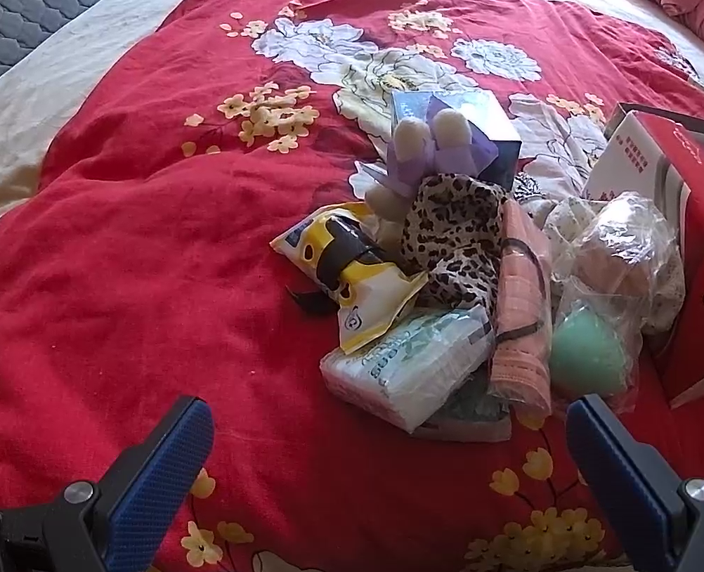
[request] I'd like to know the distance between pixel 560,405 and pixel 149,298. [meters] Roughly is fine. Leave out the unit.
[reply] 0.24
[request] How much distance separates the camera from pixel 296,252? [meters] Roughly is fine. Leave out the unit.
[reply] 0.25
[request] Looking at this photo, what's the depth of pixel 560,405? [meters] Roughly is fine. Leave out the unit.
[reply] 0.20
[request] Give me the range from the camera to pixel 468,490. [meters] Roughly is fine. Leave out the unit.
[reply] 0.19
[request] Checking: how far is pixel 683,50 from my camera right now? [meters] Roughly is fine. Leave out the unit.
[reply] 0.57
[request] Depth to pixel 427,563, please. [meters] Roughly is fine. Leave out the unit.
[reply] 0.19
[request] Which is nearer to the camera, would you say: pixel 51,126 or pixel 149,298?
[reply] pixel 149,298
